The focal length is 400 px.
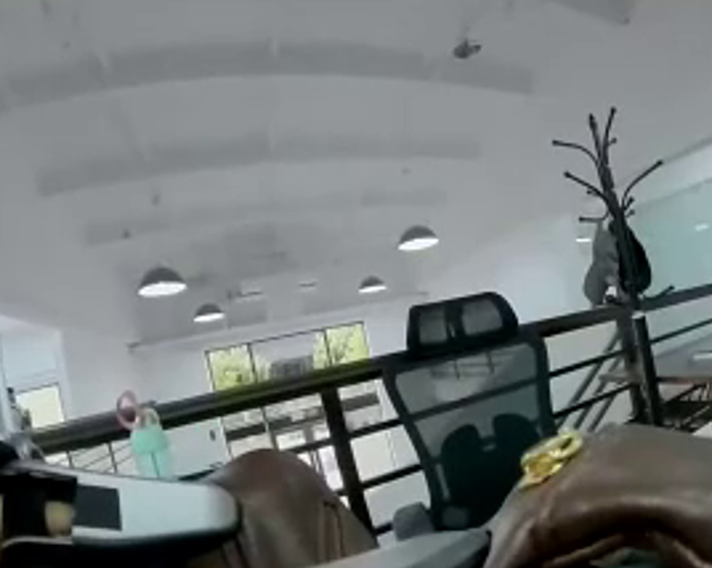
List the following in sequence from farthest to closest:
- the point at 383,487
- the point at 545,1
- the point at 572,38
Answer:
the point at 572,38 → the point at 545,1 → the point at 383,487

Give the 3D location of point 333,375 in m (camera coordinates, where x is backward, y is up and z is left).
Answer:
(-1.288, -0.287, 0.079)

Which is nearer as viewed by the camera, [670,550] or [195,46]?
[670,550]

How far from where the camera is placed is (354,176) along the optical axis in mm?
5172

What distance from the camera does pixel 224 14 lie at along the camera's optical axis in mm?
3043

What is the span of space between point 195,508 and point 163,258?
17.988ft

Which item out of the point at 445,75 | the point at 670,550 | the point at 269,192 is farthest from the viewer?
the point at 269,192

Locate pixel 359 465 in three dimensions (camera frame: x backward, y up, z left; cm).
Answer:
(-126.4, -59.3, 1.2)

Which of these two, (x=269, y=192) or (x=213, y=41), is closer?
(x=213, y=41)

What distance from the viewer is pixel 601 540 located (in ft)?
0.216

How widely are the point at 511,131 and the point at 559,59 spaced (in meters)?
1.221

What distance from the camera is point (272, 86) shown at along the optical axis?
3.934 metres

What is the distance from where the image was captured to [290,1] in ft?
9.807

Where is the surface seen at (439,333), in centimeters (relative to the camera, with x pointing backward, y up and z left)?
(-118.6, -14.6, -24.6)

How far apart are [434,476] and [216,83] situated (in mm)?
3972

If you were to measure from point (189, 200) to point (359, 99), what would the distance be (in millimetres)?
2239

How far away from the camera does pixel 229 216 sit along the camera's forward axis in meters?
5.076

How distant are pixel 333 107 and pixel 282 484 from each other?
4.575 m

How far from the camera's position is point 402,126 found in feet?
15.466

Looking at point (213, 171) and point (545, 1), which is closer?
point (545, 1)

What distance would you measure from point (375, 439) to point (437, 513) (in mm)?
374

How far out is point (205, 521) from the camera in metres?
0.164

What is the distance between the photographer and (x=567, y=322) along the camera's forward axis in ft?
4.913
